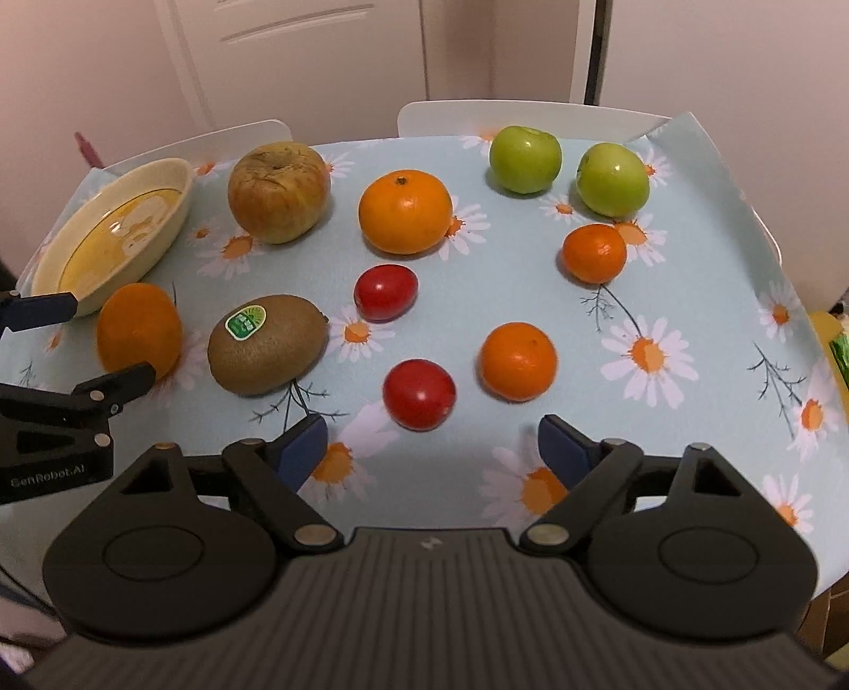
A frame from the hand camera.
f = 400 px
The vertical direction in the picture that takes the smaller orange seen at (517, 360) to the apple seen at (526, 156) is up.
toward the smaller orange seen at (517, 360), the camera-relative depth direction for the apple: closer
